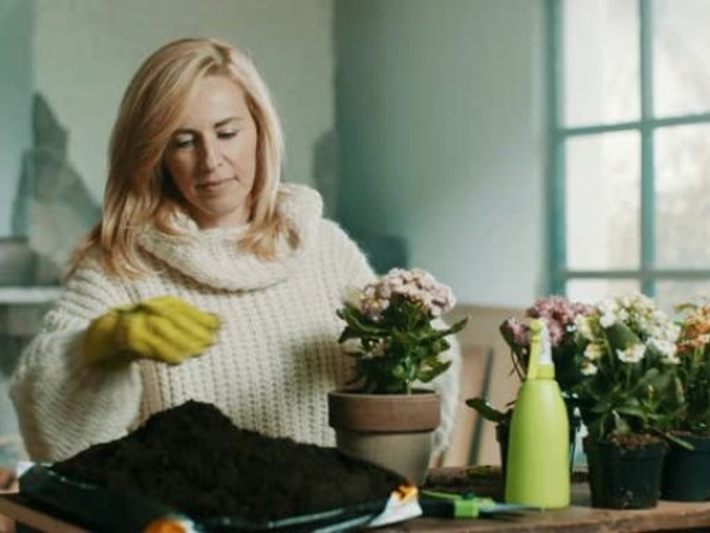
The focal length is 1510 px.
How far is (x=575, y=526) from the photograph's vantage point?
1981 mm

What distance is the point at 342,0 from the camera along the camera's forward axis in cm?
589

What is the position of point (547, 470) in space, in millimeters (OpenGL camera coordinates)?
(265, -280, -2071)

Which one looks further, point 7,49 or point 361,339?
point 7,49

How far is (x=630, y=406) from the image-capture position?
7.00 feet

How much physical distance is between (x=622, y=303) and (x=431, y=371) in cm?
30

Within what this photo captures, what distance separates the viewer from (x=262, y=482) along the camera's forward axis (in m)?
1.82

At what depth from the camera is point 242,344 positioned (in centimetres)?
264

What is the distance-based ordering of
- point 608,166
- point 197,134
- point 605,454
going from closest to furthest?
point 605,454
point 197,134
point 608,166

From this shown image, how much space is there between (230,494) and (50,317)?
0.85 meters

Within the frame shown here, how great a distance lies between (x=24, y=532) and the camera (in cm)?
220

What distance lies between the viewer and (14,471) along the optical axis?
17.1ft

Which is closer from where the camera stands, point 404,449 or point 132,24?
point 404,449

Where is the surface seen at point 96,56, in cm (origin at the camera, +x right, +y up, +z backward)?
(-94, 77, -550)

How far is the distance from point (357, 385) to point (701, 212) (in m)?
2.02

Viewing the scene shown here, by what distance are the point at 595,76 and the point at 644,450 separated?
9.40ft

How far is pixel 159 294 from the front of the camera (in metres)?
2.63

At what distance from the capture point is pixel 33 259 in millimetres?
5389

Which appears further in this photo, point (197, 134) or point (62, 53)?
point (62, 53)

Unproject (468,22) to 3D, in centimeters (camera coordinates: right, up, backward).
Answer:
(38, 83, -510)

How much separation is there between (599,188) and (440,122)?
2.40 ft

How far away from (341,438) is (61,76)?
3541 mm

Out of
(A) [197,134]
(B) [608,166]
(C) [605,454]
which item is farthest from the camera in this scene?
(B) [608,166]
